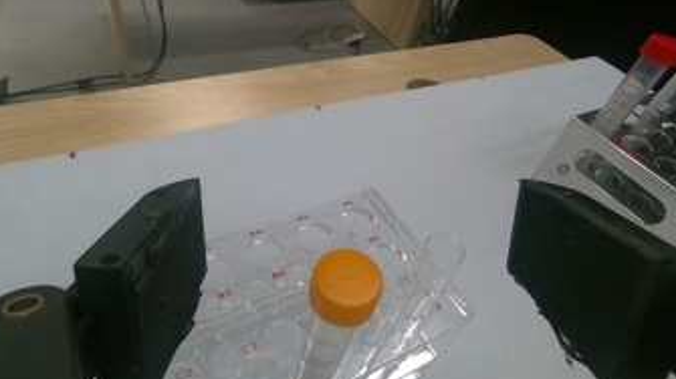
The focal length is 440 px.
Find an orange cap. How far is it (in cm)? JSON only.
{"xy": [346, 283], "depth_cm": 12.4}
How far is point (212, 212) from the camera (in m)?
0.293
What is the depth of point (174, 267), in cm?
8.0
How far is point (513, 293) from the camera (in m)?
0.280
